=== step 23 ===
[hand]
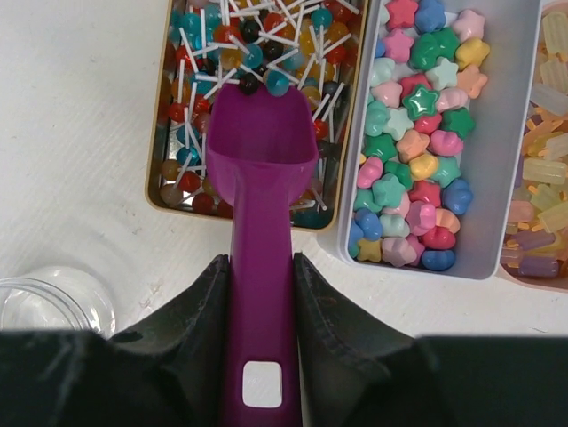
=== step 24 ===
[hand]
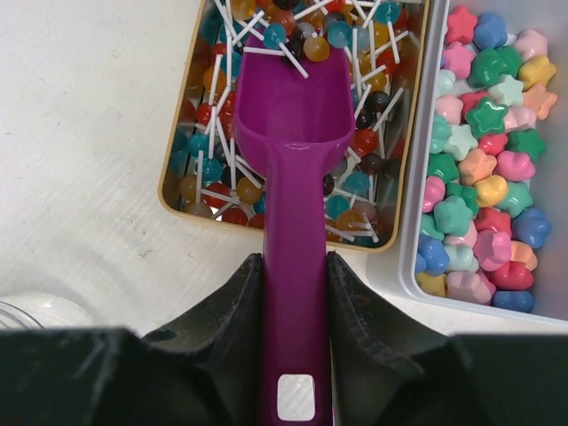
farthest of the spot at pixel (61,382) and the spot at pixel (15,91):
spot at pixel (15,91)
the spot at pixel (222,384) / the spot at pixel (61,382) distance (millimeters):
34
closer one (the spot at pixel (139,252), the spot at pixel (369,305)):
spot at pixel (369,305)
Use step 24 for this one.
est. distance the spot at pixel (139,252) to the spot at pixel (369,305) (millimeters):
163
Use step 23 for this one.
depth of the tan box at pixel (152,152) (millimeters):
214
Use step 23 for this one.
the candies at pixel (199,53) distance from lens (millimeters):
230
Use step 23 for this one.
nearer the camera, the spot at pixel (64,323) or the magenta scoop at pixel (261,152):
magenta scoop at pixel (261,152)
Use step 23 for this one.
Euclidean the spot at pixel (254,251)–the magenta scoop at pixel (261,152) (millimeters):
74
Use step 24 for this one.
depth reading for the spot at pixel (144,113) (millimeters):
231
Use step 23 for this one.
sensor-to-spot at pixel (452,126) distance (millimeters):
274
